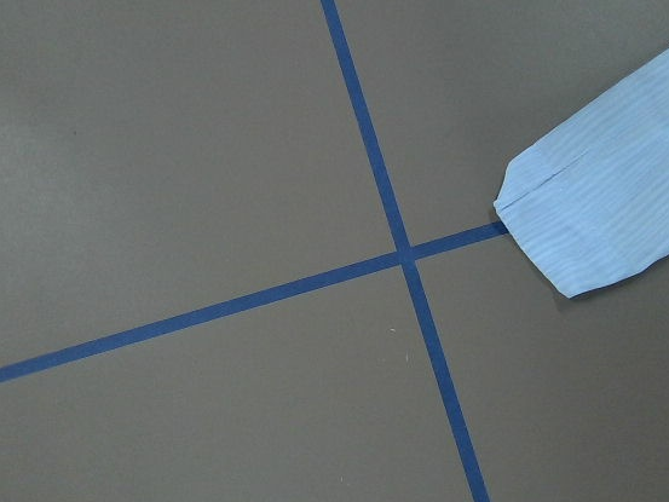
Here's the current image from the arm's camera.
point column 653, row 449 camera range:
359mm
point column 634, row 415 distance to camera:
364mm
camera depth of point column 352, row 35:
434mm
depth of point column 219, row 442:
384mm
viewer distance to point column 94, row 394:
397mm
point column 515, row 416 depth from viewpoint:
370mm
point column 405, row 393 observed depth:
380mm
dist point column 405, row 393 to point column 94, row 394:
218mm
